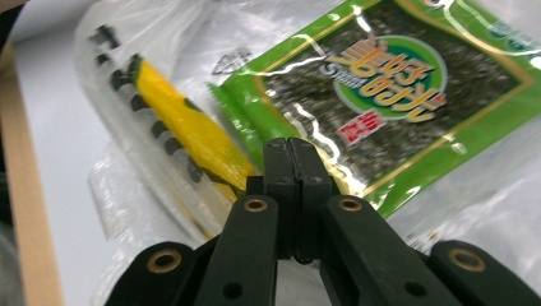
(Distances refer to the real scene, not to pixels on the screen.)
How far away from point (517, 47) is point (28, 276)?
0.278 m

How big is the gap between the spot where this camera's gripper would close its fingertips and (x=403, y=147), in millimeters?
50

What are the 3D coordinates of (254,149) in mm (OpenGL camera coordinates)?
(-8, 1, -137)

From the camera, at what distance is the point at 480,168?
0.416ft

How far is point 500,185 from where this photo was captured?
12.2 centimetres

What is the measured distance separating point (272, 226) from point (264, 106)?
0.090 meters

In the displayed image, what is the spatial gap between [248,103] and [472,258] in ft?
0.377

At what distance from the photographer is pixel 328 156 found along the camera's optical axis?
12.4 centimetres

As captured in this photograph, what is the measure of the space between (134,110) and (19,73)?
0.661 ft

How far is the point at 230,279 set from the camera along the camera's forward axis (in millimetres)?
49

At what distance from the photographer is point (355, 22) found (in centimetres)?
15.2

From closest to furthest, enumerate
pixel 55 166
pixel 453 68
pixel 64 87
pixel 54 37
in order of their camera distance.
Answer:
pixel 453 68
pixel 55 166
pixel 64 87
pixel 54 37

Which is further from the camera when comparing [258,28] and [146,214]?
[258,28]

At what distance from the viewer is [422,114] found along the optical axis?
0.124 metres

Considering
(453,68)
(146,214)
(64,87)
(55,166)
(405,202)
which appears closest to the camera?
(405,202)

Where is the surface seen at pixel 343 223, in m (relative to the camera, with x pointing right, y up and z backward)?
(0.017, -0.016, -0.064)

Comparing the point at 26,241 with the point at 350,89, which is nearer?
the point at 350,89

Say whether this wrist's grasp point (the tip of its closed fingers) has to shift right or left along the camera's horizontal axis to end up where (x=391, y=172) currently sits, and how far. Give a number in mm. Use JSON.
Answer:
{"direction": "right", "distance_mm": 42}

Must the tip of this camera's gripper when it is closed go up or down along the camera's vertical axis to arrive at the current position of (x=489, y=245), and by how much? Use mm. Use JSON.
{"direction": "down", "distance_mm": 31}

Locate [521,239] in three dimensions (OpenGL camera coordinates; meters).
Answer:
(0.101, -0.035, -0.111)

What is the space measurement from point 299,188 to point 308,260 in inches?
0.87

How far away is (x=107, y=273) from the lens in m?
0.146

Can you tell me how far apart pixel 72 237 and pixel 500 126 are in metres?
0.223

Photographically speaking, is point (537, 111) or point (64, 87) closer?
point (537, 111)

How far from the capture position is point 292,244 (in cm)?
8.2

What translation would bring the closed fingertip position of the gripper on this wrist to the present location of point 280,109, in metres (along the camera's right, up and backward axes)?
(-0.004, 0.029, -0.027)

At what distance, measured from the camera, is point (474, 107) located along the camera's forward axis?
11.9 centimetres
